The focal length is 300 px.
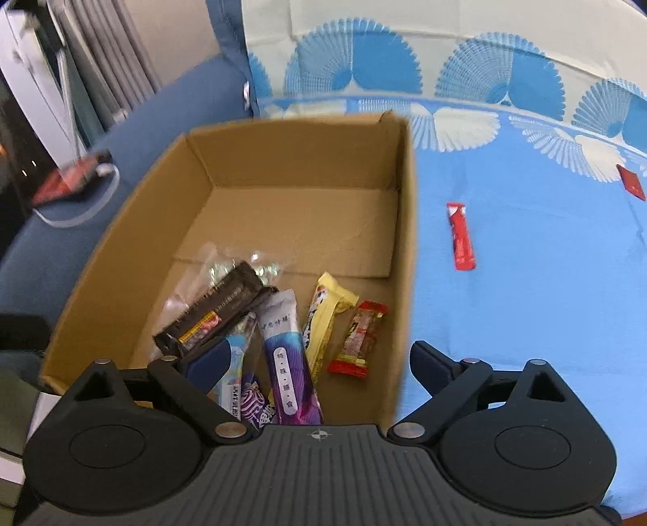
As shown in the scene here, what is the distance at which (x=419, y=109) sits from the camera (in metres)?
0.491

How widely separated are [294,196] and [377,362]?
0.764 feet

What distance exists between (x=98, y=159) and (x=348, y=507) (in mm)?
404

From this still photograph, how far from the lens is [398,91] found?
49.1cm

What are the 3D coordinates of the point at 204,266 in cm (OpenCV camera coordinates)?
(-13.5, -0.5, 32.9)

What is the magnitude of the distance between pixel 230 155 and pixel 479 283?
0.333 m

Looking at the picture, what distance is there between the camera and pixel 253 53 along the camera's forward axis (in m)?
0.474

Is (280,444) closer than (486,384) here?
Yes

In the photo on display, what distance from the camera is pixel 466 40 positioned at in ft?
1.228

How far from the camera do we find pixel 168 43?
65.2 cm

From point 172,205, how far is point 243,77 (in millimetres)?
353

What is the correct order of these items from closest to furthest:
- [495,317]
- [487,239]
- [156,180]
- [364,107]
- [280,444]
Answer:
[280,444] < [495,317] < [156,180] < [487,239] < [364,107]

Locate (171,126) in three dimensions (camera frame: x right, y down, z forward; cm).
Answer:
(-22.3, -21.5, 37.3)

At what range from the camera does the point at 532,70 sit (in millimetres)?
363

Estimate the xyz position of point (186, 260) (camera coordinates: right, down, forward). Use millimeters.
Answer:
(-162, -12, 338)

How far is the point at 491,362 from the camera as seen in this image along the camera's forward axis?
0.783 ft

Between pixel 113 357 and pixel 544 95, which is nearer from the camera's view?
pixel 113 357

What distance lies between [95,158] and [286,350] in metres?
0.329

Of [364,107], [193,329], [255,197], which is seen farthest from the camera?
[364,107]

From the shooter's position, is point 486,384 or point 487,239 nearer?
point 486,384

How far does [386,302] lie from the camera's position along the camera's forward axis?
0.267 meters

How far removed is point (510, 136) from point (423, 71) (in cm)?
19.7

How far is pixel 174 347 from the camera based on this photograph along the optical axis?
0.225 metres
